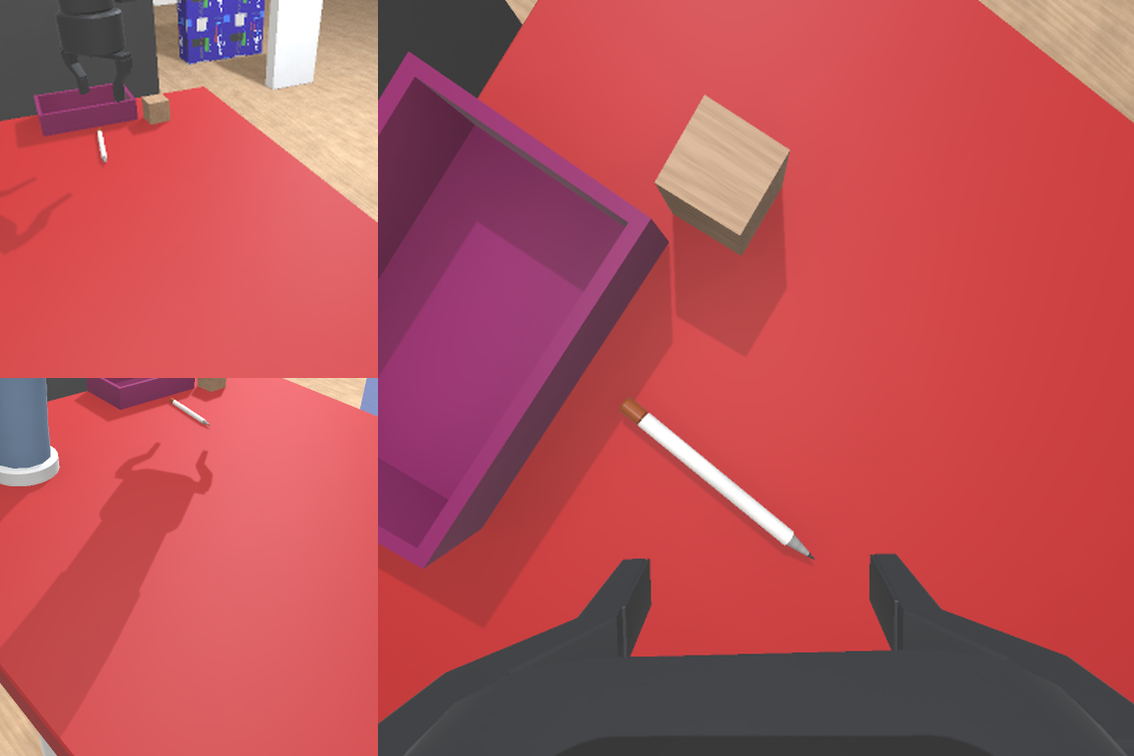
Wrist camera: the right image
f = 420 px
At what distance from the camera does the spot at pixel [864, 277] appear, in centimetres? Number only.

18.5

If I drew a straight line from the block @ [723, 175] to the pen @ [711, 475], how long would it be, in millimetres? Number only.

119

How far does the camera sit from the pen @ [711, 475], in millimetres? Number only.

184

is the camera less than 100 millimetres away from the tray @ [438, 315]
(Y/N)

N.

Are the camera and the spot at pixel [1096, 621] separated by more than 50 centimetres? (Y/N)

N.

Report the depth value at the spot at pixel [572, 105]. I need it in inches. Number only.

7.0

